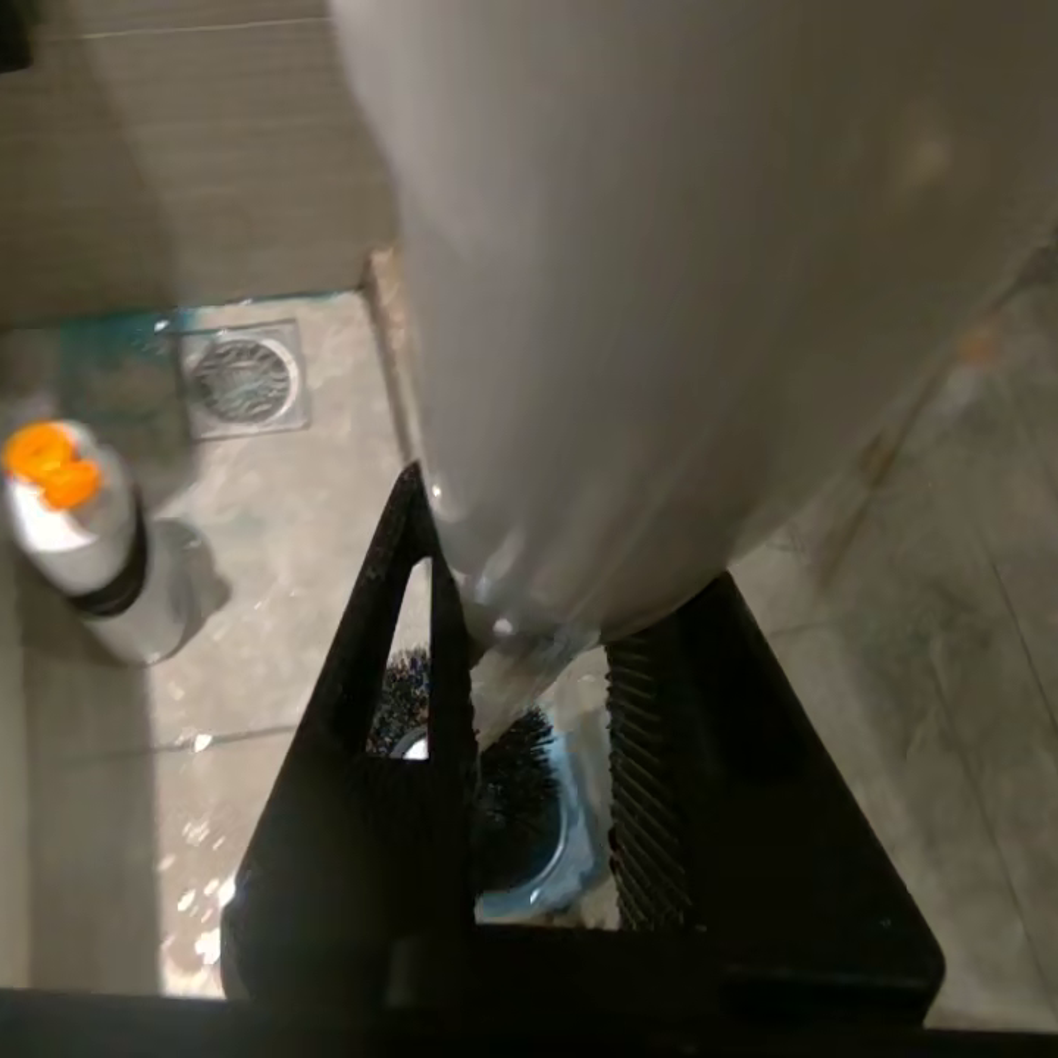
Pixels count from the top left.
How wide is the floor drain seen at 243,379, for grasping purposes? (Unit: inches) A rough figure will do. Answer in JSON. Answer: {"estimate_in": 4}
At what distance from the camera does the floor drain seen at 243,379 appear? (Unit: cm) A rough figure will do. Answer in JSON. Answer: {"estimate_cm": 78}
